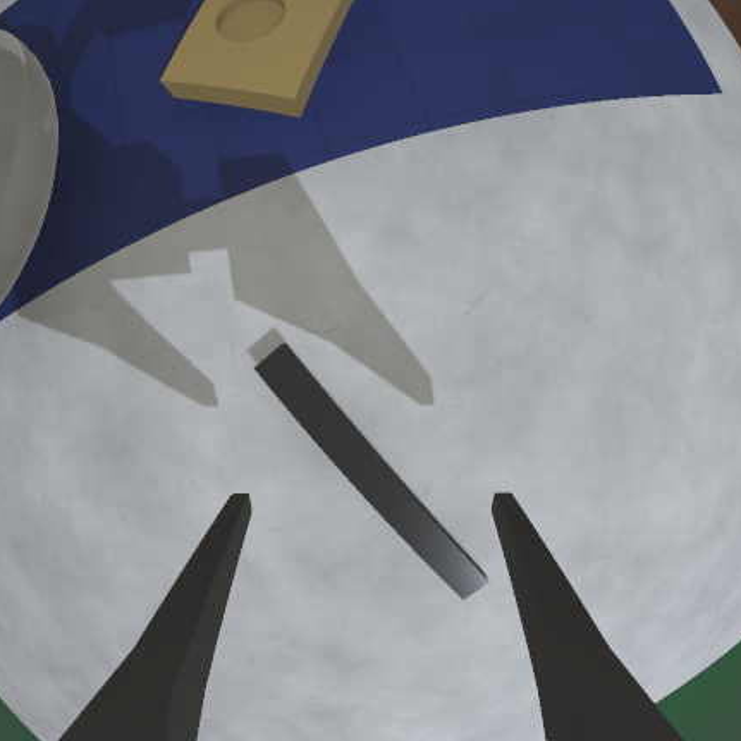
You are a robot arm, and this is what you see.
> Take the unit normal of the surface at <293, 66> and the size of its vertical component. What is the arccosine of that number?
Approximately 0°
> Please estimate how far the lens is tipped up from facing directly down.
Approximately 7°
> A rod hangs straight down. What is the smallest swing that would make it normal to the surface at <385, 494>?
Approximately 0°
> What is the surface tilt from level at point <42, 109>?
Approximately 82°
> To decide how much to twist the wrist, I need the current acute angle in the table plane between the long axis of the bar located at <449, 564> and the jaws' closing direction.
Approximately 51°
